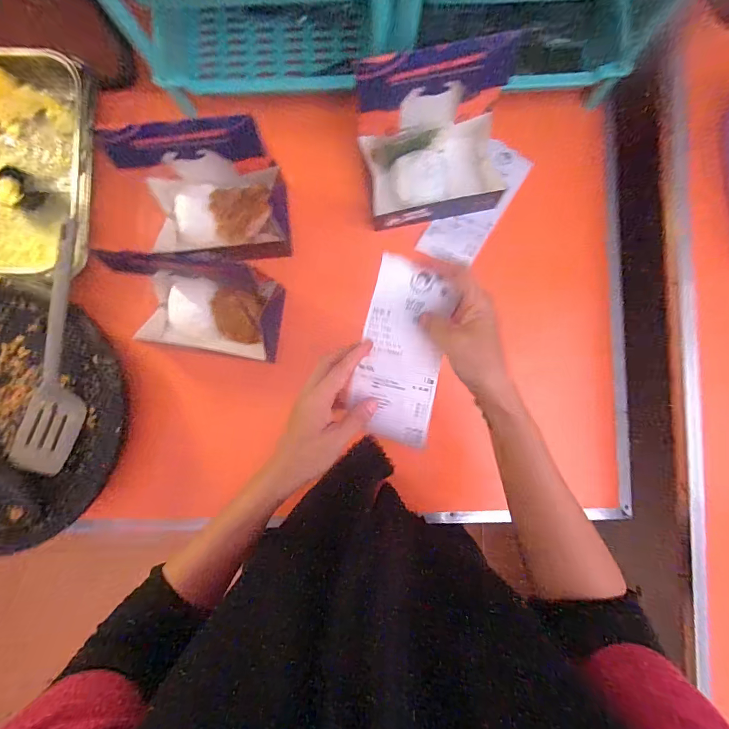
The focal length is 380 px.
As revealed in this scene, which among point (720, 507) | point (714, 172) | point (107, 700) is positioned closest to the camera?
point (107, 700)

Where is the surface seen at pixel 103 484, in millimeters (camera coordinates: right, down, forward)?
(-341, 157, 499)

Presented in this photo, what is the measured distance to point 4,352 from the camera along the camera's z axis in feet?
1.677

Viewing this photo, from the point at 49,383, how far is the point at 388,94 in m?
0.546

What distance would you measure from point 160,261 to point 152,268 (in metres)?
0.012

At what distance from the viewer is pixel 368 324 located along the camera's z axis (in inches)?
14.39

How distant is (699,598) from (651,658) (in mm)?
274

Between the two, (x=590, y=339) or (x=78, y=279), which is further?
(x=590, y=339)

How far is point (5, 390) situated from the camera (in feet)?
1.675

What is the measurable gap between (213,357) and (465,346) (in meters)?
0.387

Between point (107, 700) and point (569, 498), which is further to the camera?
point (569, 498)

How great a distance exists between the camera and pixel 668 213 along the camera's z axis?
46.8cm

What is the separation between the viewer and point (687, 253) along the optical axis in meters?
0.452

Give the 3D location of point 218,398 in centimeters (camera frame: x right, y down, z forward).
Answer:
(-21.9, 5.1, 57.4)

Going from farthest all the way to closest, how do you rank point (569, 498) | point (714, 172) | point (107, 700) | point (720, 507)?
point (720, 507) > point (714, 172) > point (569, 498) > point (107, 700)

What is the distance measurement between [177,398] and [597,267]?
0.636m

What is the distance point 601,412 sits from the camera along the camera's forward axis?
550mm

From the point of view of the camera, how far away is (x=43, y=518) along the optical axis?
1.600ft

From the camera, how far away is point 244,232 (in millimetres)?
510

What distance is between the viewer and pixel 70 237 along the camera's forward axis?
1.557ft

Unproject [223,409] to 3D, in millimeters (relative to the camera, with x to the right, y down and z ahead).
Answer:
(-214, 68, 580)

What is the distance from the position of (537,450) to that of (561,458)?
32.6 cm

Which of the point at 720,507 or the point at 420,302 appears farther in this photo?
the point at 720,507
